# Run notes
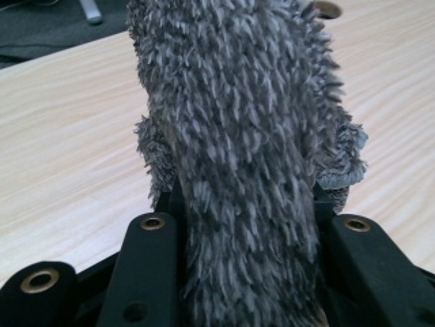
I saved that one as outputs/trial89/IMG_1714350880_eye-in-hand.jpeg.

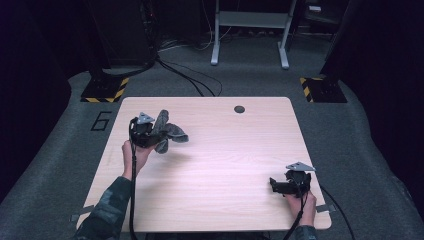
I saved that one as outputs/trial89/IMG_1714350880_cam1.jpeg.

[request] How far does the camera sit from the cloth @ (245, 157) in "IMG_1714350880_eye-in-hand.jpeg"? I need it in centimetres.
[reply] 7.2
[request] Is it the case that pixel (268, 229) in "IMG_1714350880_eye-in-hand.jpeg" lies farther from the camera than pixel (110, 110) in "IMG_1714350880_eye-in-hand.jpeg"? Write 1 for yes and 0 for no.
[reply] 0
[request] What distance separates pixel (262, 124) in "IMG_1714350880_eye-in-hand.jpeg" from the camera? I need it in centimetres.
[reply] 7.3
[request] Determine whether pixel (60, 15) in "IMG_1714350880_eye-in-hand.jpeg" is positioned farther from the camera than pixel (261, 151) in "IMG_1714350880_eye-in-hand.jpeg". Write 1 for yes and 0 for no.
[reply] 1
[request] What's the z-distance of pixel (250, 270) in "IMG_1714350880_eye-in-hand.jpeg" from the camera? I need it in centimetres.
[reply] 7.0
